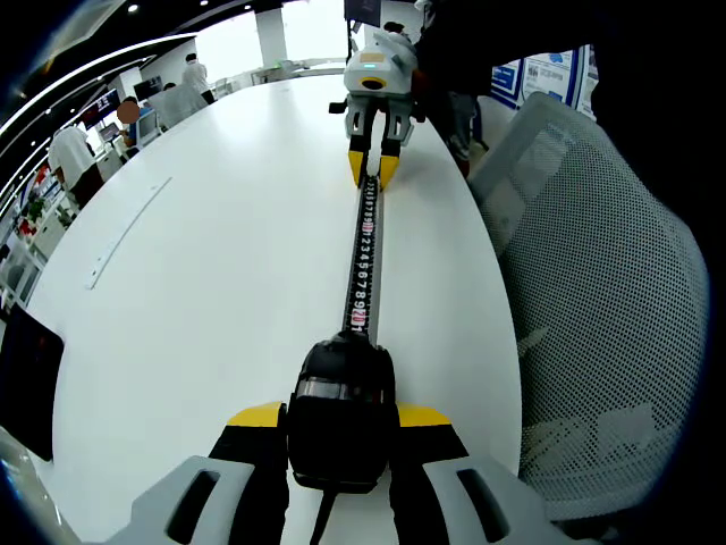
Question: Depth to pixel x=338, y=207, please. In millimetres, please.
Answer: 278 millimetres

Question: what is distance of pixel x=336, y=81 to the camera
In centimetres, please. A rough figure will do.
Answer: 90 centimetres

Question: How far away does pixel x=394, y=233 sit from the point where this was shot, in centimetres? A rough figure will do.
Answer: 25 centimetres

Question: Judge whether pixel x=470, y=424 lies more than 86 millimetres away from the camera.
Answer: Yep

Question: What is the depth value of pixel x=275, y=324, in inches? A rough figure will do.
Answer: 8 inches

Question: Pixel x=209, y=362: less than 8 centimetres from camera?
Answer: Nope

